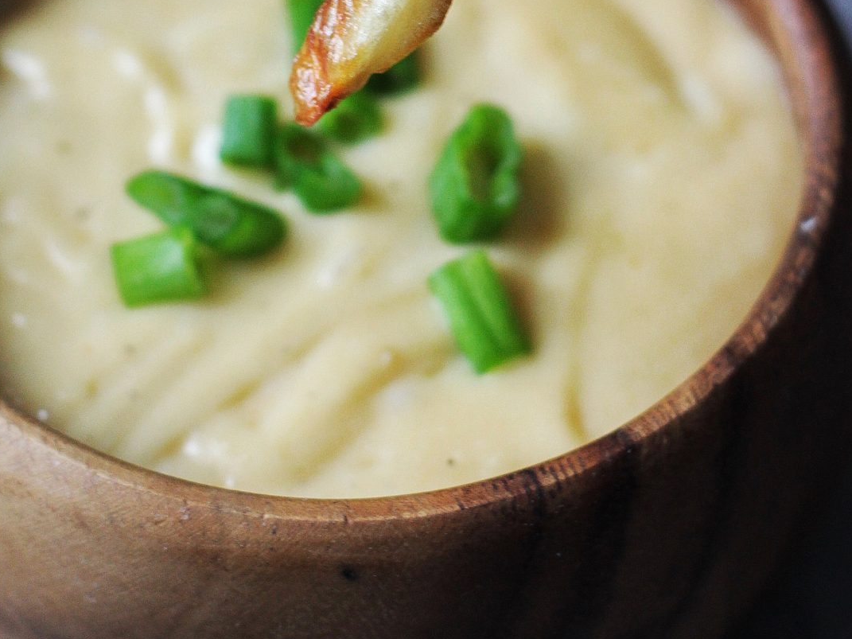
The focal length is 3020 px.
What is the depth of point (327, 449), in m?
0.253
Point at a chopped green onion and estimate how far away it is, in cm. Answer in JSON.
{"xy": [209, 214], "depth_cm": 26.5}
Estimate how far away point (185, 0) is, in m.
0.295
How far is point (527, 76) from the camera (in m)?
0.284
